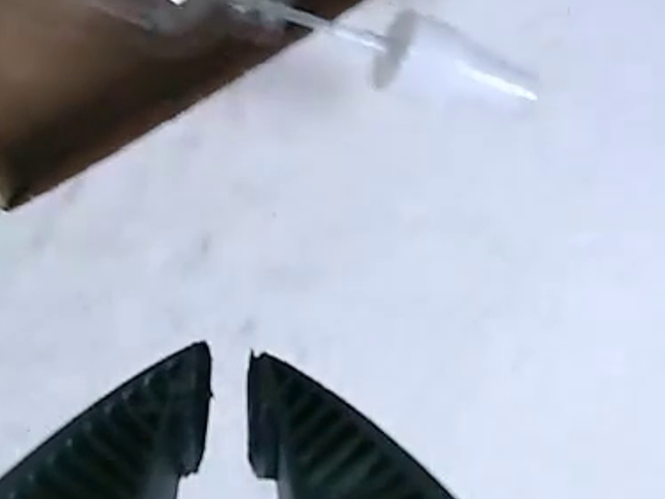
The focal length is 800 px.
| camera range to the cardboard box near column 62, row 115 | 10.0 in |
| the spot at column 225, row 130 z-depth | 10.5 in |
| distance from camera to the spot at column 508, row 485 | 12.4 in |
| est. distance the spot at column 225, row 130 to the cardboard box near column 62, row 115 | 2.1 in |
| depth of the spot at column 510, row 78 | 11.5 in |
